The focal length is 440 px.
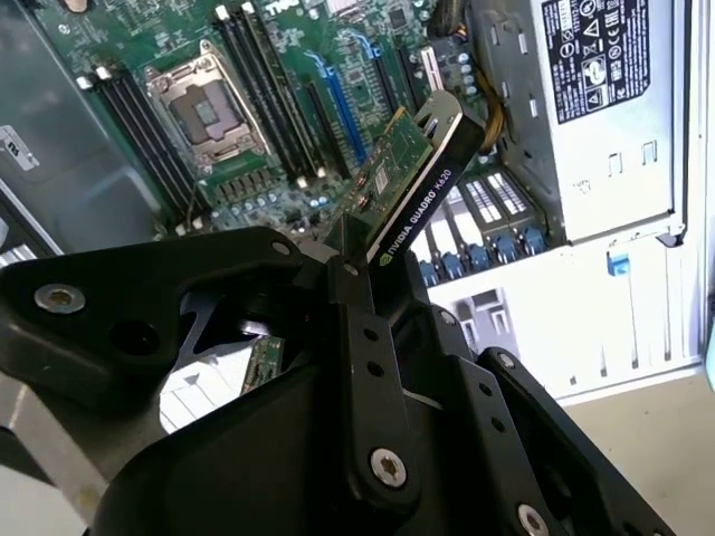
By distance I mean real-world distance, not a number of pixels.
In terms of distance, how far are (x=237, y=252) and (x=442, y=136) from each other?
2.69 inches

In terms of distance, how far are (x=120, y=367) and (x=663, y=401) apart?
0.86m

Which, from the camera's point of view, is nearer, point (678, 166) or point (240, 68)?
point (678, 166)

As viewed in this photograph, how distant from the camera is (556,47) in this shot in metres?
0.23

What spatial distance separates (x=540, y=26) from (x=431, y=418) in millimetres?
226

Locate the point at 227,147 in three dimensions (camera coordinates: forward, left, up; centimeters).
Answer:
(40.5, 11.8, 10.9)

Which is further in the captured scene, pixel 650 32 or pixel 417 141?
pixel 650 32

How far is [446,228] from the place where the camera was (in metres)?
0.36

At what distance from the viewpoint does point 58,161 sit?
0.33 meters

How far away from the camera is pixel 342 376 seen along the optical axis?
0.256ft

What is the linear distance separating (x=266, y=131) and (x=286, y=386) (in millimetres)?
357

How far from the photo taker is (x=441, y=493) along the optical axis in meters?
0.07

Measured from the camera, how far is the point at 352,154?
40.9 cm

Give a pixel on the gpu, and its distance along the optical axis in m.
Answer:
[413,168], 0.136 m

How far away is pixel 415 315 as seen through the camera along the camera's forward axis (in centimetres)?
12.8

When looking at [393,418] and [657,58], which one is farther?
[657,58]

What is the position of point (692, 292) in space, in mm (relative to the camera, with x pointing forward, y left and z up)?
(518, -398, -30)

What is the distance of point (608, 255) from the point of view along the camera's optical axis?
30.4cm
